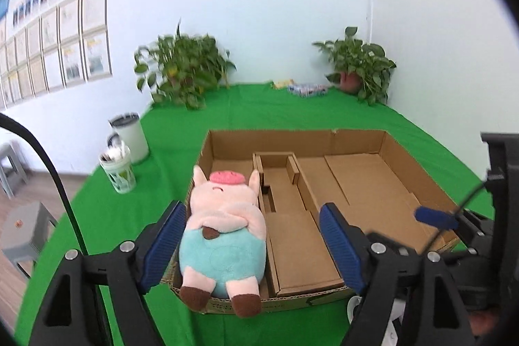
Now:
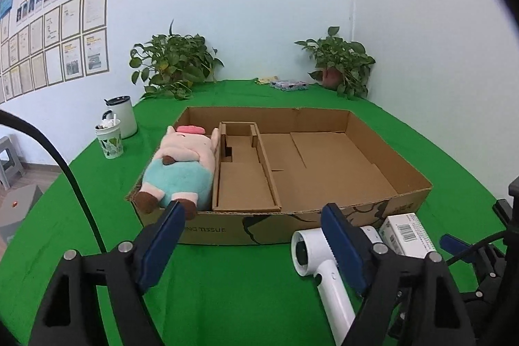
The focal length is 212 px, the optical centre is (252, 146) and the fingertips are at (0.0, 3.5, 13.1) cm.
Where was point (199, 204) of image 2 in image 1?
[258, 286]
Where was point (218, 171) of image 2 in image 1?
[267, 231]
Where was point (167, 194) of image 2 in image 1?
[219, 282]
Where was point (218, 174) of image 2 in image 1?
[268, 237]
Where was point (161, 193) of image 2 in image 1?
[211, 283]
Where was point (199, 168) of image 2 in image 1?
[251, 240]
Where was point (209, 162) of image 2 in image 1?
[261, 228]
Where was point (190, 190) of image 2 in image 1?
[247, 274]
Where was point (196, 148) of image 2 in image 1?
[243, 212]
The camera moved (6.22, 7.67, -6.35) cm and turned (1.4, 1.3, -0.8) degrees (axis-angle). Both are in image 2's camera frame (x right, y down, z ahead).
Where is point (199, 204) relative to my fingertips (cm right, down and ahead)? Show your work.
Same point in image 1: (258, 286)
Lens distortion: too large to triangulate
Depth ~ 23.8 cm
Right of the camera ~ -6.3 cm
Down from the camera ~ 6.8 cm
From the fingertips = (right, down, depth) - fingertips = (-6.3, 6.8, 23.8) - (0.0, 3.5, 13.1) = (-6.3, 3.3, 10.7) cm
Would the fingertips close on that exact spot? no
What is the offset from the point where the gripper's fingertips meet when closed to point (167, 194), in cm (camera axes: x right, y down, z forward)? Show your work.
Same point in image 1: (219, 282)
Lens distortion: too large to triangulate
Depth ~ 22.6 cm
Right of the camera ~ -9.9 cm
Down from the camera ~ 5.5 cm
From the fingertips = (right, down, depth) - fingertips = (-9.9, 5.5, 22.6) - (0.0, 3.5, 13.1) = (-9.9, 2.0, 9.5) cm
Would the fingertips close on that exact spot? no
